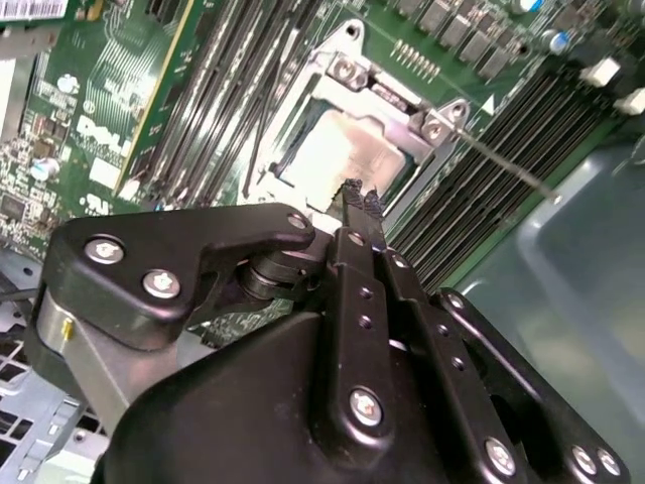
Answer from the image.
1. depth of the point at [267, 215]
(Unit: inches) Roughly is fine.
Depth: 4 inches.
2. At what distance from the camera does the point at [51, 398] appear (inches)? Roughly is fine.
About 9 inches.
3. How far is the point at [556, 326] from where the picture was taken (inches)? Roughly is fine.
Roughly 6 inches from the viewpoint.
4. The point at [239, 192] is how far from the camera (inches)? Roughly is fine.
About 8 inches from the camera.
5. Tell me the distance from the viewpoint to the point at [94, 66]. (Unit: inches) Roughly is fine.
Approximately 7 inches.
